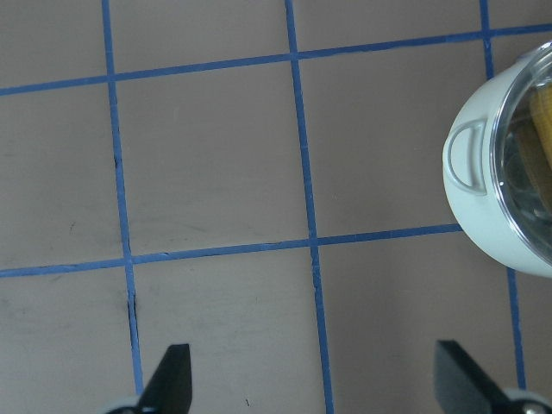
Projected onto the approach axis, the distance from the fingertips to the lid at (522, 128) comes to 28.9 cm.
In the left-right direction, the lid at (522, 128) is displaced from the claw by 25.5 cm to the right.
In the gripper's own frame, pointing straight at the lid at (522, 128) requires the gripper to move up.
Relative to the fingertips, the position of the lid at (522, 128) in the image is higher.
